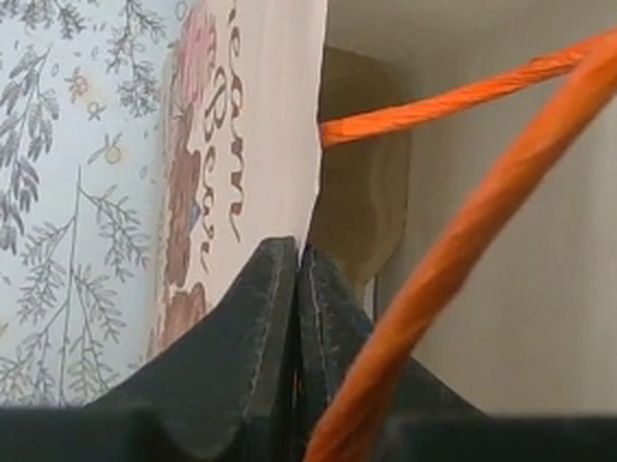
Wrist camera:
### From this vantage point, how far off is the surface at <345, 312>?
10.9 centimeters.

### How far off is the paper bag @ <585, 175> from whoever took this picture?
25.0 centimeters.

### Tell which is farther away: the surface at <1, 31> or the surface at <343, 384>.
The surface at <1, 31>.

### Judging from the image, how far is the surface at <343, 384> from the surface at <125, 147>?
37.2 centimeters.

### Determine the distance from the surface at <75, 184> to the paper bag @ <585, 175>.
27.8 centimeters.

